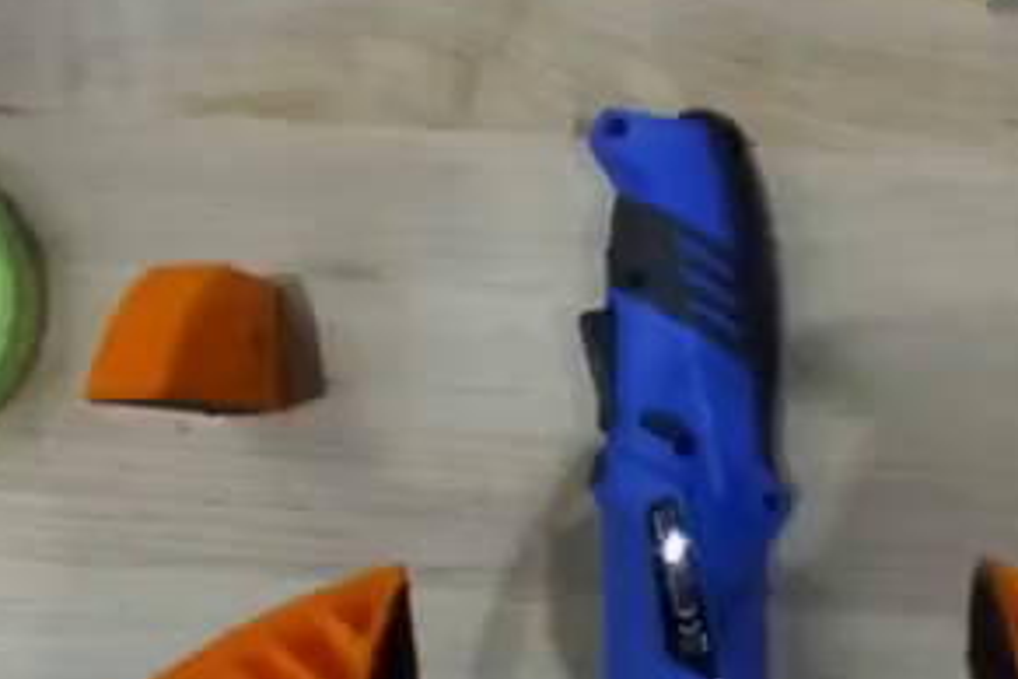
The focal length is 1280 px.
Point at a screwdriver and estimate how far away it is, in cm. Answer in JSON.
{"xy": [680, 498], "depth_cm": 34.5}
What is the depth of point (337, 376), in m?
0.387
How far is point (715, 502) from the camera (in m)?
0.346
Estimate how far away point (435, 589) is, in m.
0.390
